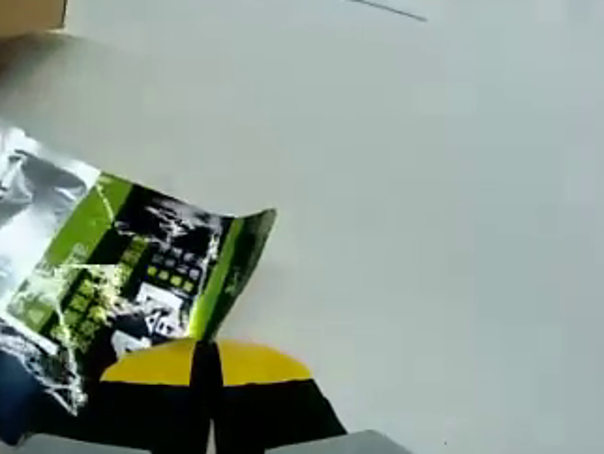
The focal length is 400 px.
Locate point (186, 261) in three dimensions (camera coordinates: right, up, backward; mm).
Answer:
(-43, -14, -144)

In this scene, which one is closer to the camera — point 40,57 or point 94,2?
point 40,57

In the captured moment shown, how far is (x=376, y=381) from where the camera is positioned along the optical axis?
131 mm

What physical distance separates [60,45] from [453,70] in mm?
264

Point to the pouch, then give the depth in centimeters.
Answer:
(74, 269), 13.3 centimeters

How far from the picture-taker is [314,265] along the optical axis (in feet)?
0.496

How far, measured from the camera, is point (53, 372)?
0.113m

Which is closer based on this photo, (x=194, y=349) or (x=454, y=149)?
(x=194, y=349)

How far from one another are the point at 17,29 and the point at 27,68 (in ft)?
0.123

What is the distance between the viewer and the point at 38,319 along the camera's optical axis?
0.395 ft

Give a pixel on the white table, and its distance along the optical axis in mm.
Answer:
[468, 156], 192 mm

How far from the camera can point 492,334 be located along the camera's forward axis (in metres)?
0.144

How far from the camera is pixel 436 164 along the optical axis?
18.6cm

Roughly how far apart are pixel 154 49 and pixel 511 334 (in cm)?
24.3

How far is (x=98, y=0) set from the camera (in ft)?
0.794

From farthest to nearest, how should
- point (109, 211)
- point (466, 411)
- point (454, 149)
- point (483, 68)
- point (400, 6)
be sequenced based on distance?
point (400, 6) > point (483, 68) > point (454, 149) > point (109, 211) > point (466, 411)

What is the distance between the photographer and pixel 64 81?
0.619 feet

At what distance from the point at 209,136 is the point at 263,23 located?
0.361 ft

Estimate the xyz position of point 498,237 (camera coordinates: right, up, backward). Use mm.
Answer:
(92, -8, -168)
